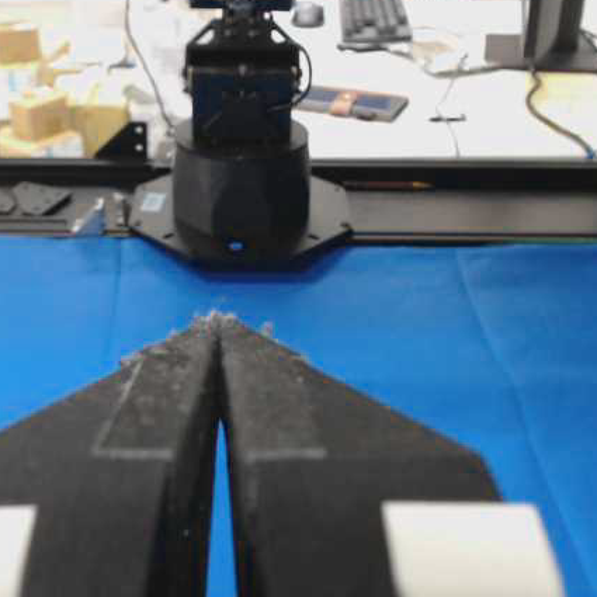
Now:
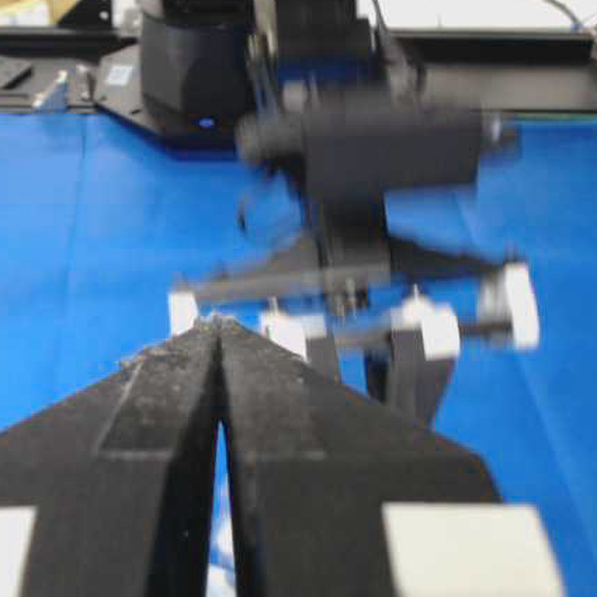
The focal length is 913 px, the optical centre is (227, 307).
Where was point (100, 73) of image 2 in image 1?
[135, 201]
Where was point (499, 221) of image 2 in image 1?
[519, 339]
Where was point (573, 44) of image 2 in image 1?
[588, 172]
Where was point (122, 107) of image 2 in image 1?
[156, 231]
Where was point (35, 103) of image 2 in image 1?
[73, 228]
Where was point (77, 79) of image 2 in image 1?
[114, 206]
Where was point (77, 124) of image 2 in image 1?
[113, 247]
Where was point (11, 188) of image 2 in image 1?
[49, 308]
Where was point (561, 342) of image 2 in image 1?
[583, 456]
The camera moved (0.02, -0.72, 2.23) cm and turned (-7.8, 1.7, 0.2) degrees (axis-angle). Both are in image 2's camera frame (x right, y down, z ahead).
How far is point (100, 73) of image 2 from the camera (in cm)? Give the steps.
In image 1: (135, 201)
Lens distortion: small
Corrected for the turn = (135, 201) rotated by (7.8, -1.7, -0.2) degrees = (104, 72)
Shift in x = 104 − 100 = 4 px, too small to triangulate
Depth by eye ≈ 86.8 cm
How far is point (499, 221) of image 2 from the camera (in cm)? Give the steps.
In image 1: (519, 339)
Lens distortion: small
Corrected for the turn = (519, 339) rotated by (7.8, -1.7, -0.2) degrees = (491, 214)
Shift in x = 491 − 499 = -8 px, too small to triangulate
Depth by eye ≈ 66.9 cm
